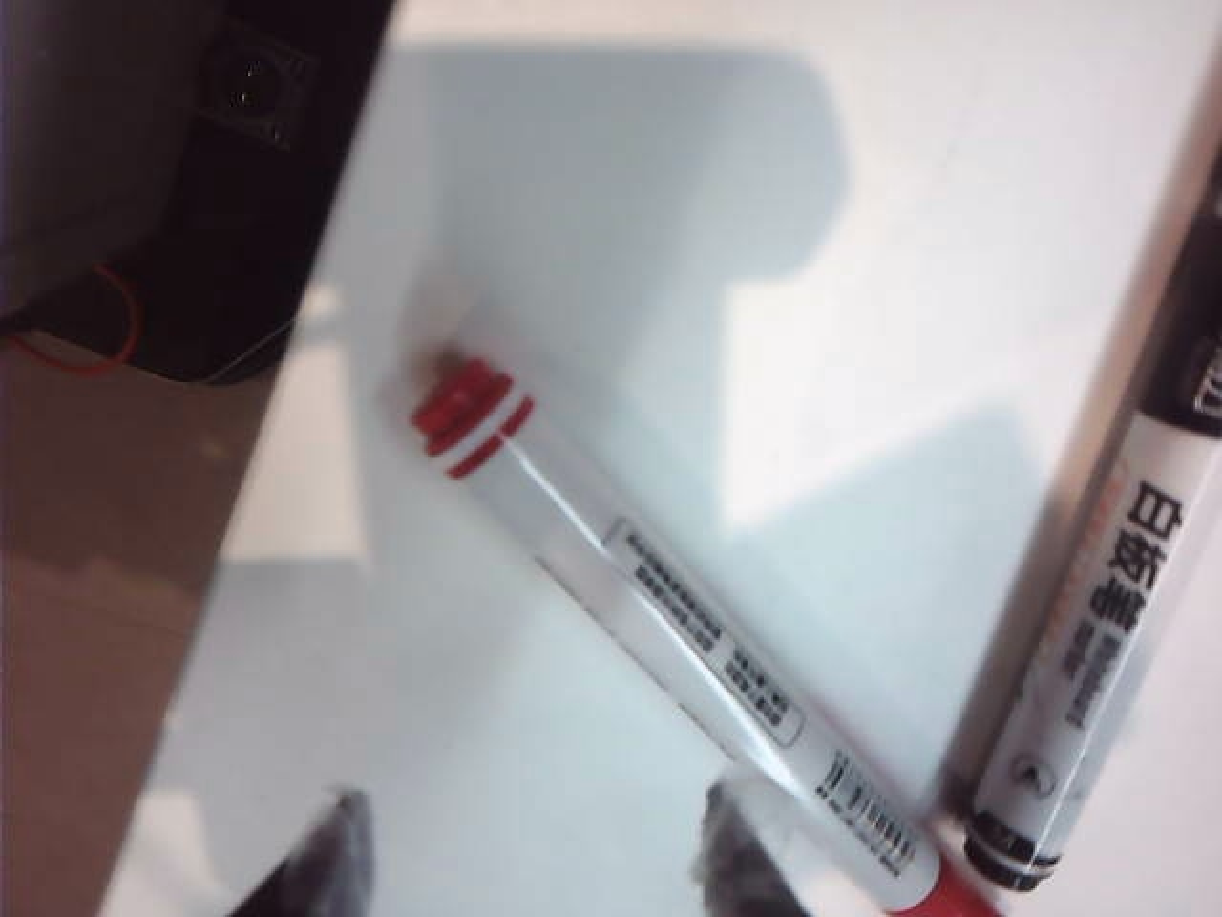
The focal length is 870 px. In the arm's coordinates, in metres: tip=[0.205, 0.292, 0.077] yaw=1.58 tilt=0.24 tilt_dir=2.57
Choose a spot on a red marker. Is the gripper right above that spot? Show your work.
Red marker: at (650, 612)
Spot straight below the gripper: (533, 582)
Error right in the picture ≈ 0.017 m
Error up in the picture ≈ 0.004 m
Picture right, in the arm's axes = (cos(yaw), sin(yaw)) = (cos(1.58), sin(1.58)) = (-0.009, 1.000)
Picture up, in the arm's axes = (-sin(yaw), cos(yaw)) = (-1.000, -0.009)
Move = error right × picture right + error up × picture up = 0.017 × (-0.009, 1.000) + 0.004 × (-1.000, -0.009) = (-0.004, 0.017) m
Goal = tip + move = (0.205, 0.292) + (-0.004, 0.017) = (0.201, 0.309) m
Length of the move = √((-0.004)² + 0.017²) = 0.017 m
Lined up (within 0.02 m)? 0.017 < 0.02, so yes
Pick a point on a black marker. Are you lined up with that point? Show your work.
Black marker: at (1108, 633)
Spot straight below the gripper: (533, 582)
Error right in the picture ≈ 0.087 m
Error up in the picture ≈ -0.003 m
Picture right, in the arm's axes = (cos(yaw), sin(yaw)) = (cos(1.58), sin(1.58)) = (-0.009, 1.000)
Picture up, in the arm's axes = (-sin(yaw), cos(yaw)) = (-1.000, -0.009)
Move = error right × picture right + error up × picture up = 0.087 × (-0.009, 1.000) + (-0.003) × (-1.000, -0.009) = (0.002, 0.087) m
Goal = tip + move = (0.205, 0.292) + (0.002, 0.087) = (0.207, 0.379) m
Length of the move = √(0.002² + 0.087²) = 0.087 m
Lined up (within 0.02 m)? 0.087 ≥ 0.02, so no
